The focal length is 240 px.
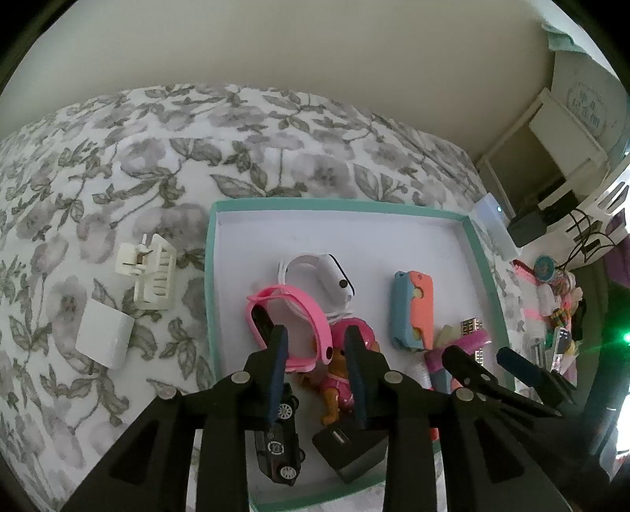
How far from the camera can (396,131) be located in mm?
346

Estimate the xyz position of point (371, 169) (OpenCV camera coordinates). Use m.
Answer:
(0.068, -0.120, 0.264)

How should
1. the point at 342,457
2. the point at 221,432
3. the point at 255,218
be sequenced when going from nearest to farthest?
the point at 221,432
the point at 342,457
the point at 255,218

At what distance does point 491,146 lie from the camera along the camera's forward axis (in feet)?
1.39

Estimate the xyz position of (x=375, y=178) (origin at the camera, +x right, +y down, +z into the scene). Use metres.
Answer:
(0.071, -0.108, 0.261)

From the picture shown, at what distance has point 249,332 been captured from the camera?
17.2 cm

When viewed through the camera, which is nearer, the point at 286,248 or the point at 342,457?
the point at 342,457

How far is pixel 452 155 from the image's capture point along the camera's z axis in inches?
15.12

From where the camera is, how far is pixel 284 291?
153 millimetres

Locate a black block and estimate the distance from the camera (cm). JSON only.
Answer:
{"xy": [347, 445], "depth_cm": 11.6}

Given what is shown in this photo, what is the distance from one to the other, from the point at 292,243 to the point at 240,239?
0.04 meters

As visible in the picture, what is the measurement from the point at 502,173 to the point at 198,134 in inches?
24.94

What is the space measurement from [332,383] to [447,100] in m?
0.53

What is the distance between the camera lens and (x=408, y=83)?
324 millimetres

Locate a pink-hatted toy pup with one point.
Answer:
(343, 374)

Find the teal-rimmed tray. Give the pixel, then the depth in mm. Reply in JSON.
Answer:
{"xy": [339, 207], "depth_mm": 212}

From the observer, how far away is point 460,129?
402 mm

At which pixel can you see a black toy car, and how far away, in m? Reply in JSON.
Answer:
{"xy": [280, 441], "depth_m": 0.121}

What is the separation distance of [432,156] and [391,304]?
0.984 feet

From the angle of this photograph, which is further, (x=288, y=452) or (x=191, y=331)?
(x=191, y=331)

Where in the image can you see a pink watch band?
[288, 315]

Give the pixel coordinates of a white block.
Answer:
[104, 339]

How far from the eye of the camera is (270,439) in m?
0.12
